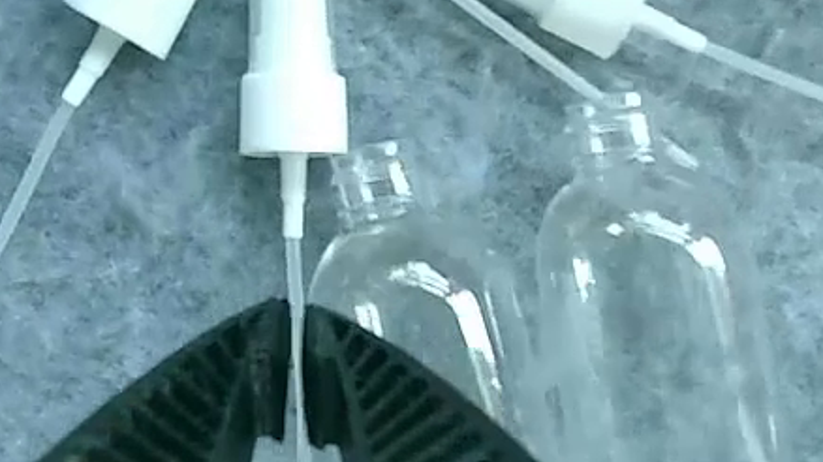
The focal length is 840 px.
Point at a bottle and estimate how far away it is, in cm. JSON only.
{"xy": [664, 410], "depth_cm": 18.9}
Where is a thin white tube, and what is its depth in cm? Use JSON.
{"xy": [718, 53], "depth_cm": 19.5}
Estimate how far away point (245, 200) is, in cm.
18.6
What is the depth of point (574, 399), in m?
0.188
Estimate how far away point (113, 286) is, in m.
0.184
